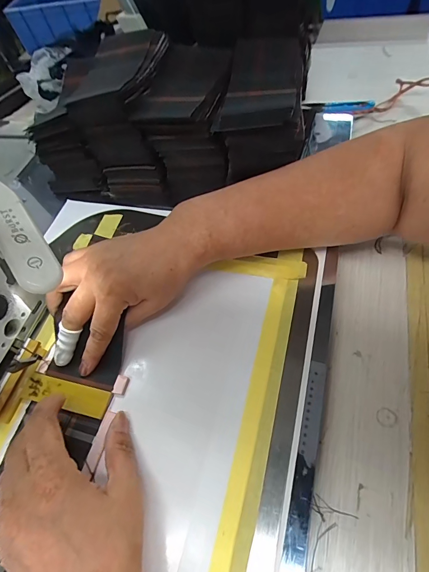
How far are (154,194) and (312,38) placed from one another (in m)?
0.338

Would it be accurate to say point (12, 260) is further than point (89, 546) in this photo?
Yes

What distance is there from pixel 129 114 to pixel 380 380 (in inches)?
13.74

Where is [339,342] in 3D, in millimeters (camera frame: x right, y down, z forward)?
(114, 51, 310)

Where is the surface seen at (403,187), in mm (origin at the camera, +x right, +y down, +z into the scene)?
(161, -84, 288)

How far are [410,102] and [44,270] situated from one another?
542 millimetres

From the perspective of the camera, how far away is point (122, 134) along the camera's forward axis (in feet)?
1.224

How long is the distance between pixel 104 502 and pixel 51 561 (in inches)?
1.44

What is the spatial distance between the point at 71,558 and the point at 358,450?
0.674 ft

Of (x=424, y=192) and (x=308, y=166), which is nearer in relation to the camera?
(x=424, y=192)

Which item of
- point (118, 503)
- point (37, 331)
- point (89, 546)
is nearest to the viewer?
point (89, 546)

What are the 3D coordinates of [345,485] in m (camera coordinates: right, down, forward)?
(0.097, 0.147, 0.251)

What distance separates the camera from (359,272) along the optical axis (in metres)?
0.351

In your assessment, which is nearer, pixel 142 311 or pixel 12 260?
pixel 12 260

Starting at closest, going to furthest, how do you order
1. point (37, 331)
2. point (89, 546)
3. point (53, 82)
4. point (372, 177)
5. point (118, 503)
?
point (89, 546)
point (118, 503)
point (372, 177)
point (37, 331)
point (53, 82)

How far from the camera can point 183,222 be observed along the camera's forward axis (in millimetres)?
294

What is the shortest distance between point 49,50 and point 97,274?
0.545 m

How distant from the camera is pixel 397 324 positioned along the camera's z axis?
311 mm

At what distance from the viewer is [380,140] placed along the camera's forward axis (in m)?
0.282

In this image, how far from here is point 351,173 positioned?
0.931 feet

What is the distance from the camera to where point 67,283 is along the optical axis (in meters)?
0.299

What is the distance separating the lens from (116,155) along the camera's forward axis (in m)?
0.396

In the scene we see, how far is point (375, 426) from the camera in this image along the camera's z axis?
10.59 inches
